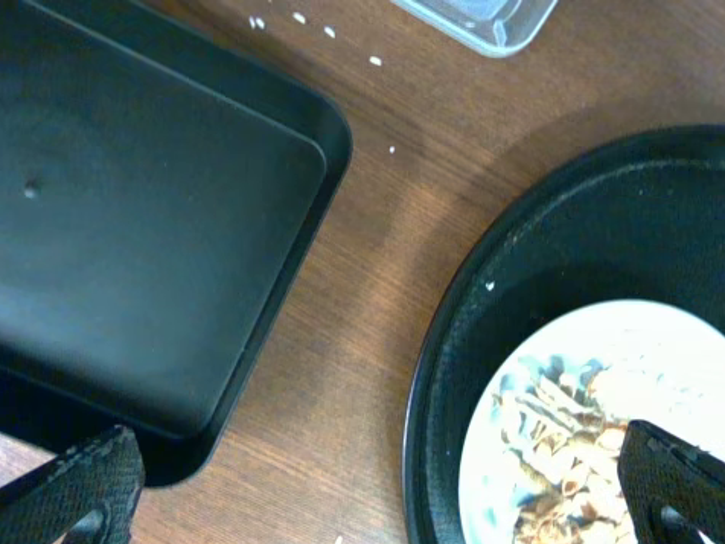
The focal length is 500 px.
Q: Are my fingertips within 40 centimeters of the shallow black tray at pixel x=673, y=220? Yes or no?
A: yes
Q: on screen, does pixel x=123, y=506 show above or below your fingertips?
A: below
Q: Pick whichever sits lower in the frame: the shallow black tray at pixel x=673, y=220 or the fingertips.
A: the fingertips
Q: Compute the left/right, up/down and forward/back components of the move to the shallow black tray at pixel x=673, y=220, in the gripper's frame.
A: right 17.1 centimeters, down 2.7 centimeters, forward 20.5 centimeters
